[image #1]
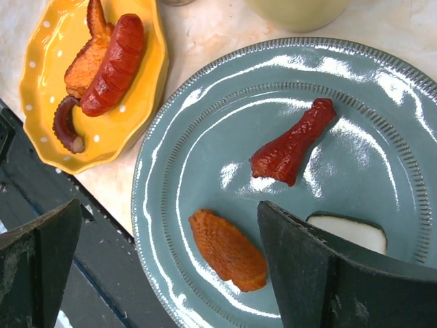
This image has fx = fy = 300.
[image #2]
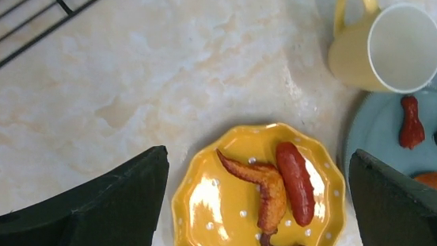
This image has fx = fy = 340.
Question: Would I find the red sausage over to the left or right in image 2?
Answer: Right

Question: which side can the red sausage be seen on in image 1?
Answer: Left

